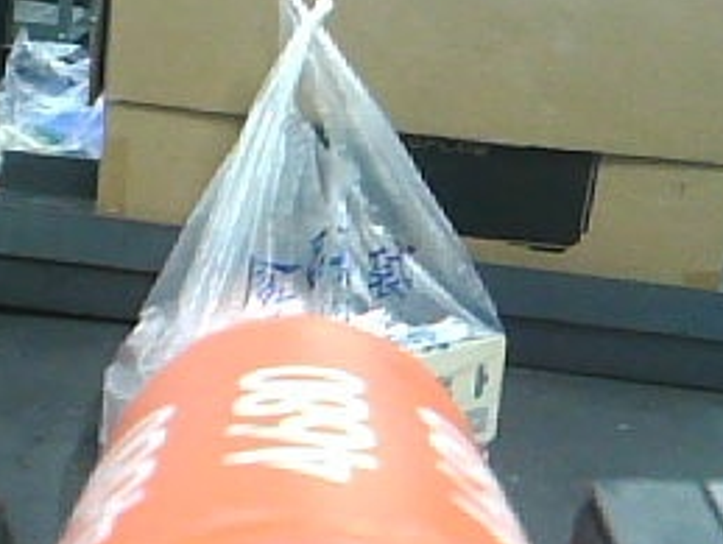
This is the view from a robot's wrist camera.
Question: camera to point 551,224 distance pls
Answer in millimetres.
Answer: Roughly 1002 mm from the viewpoint.

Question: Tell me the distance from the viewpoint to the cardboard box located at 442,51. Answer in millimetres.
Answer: 942 mm from the camera.

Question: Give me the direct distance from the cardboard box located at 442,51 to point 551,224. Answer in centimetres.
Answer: Close to 15.4 cm.

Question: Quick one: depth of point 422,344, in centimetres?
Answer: Around 79.5 cm.

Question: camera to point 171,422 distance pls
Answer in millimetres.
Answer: That's 130 mm.

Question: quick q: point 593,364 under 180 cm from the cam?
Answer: yes

